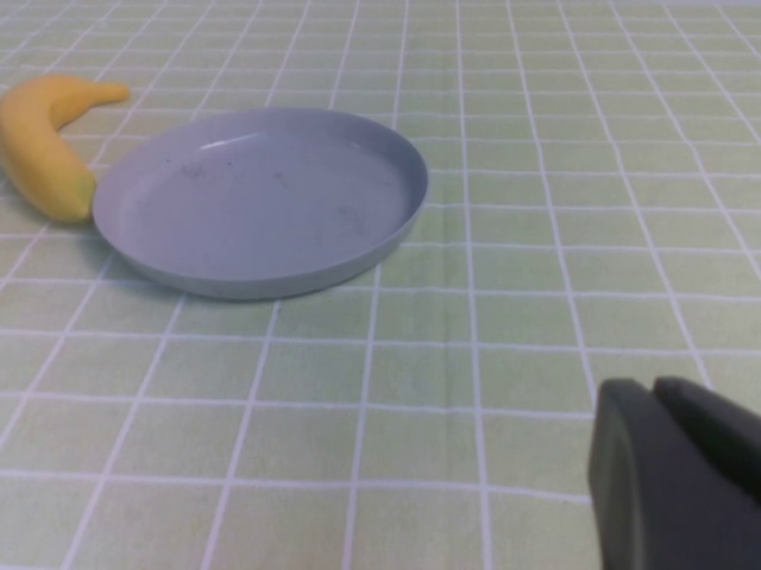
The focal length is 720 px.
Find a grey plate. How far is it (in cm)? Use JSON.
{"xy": [268, 202], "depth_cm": 42.8}
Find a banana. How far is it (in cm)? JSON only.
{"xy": [45, 171], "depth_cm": 40.8}
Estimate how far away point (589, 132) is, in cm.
49.6
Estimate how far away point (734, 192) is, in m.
0.436
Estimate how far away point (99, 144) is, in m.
0.494
